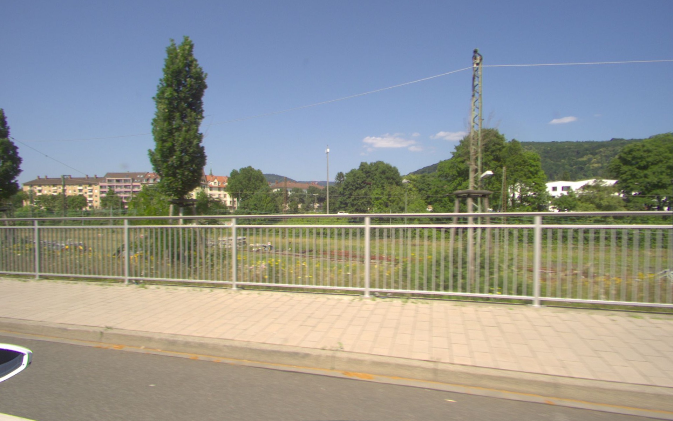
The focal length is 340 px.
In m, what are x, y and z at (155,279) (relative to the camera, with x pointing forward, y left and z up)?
(6.69, 3.53, -1.16)

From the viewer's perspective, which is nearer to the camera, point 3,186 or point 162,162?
point 162,162

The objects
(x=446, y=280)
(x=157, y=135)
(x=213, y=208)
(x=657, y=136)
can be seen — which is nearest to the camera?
(x=446, y=280)

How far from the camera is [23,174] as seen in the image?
1139cm

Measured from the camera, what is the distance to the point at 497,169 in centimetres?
7728

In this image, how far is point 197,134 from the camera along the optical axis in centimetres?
863

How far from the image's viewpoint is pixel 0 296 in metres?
6.00

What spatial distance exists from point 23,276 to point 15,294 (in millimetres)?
2298

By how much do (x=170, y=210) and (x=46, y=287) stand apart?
2.88 meters

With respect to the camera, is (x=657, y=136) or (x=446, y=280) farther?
(x=657, y=136)

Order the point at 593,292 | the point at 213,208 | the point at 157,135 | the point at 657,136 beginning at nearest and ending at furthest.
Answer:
the point at 593,292 < the point at 157,135 < the point at 213,208 < the point at 657,136

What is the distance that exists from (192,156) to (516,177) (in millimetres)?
77086

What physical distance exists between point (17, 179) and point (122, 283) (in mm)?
7578

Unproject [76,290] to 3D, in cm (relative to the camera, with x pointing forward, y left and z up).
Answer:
(632, 479, -129)

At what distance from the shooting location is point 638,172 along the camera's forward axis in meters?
66.3

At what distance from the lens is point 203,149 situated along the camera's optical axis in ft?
29.7

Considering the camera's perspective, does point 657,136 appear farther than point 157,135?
Yes

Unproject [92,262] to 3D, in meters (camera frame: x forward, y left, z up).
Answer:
(8.35, 5.94, -1.07)

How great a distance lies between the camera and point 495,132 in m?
6.73

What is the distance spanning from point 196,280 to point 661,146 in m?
90.2

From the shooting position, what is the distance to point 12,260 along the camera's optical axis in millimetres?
8561

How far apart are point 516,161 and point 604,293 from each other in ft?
253

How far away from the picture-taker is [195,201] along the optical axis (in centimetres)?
904
